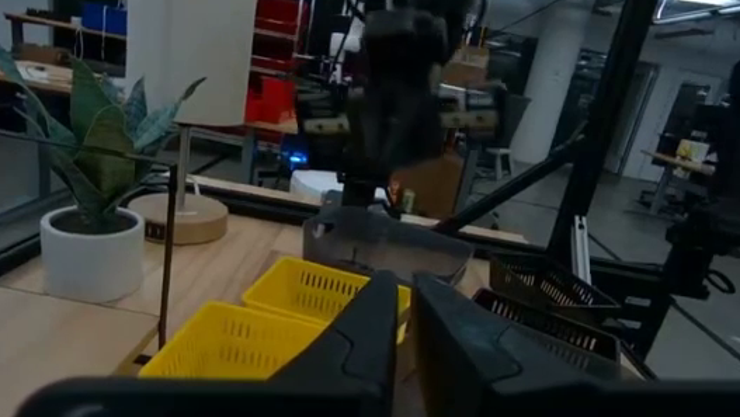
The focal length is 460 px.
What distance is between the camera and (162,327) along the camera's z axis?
407 millimetres

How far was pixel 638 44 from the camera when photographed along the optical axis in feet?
2.516

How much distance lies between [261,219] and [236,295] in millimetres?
284

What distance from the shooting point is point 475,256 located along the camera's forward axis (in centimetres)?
85.5

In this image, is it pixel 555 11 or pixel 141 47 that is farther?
pixel 555 11

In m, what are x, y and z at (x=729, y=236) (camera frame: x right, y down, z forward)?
(0.636, 0.050, 0.797)

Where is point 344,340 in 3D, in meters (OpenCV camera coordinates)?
(-0.004, 0.020, 0.069)

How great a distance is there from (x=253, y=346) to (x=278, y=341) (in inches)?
0.87

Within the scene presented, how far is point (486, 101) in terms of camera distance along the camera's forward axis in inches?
15.17

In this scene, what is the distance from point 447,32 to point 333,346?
39.7cm

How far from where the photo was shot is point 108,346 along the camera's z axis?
1.148 ft

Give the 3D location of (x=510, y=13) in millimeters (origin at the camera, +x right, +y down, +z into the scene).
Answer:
(1435, -1995, 4665)

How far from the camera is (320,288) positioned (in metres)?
0.515

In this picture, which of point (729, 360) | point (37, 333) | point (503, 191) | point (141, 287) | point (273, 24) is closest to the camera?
point (37, 333)

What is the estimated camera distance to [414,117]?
0.385 metres

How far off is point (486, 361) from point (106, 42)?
186.68 inches

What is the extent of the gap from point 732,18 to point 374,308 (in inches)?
250.64

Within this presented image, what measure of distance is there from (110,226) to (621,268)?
879 mm

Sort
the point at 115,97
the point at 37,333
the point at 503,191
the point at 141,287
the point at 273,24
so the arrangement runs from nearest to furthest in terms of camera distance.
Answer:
the point at 37,333 → the point at 115,97 → the point at 141,287 → the point at 503,191 → the point at 273,24

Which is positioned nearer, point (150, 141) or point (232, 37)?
point (150, 141)

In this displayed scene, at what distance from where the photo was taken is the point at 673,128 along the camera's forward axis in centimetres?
481.3

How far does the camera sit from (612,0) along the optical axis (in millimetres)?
4594

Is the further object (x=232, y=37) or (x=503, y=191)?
(x=503, y=191)
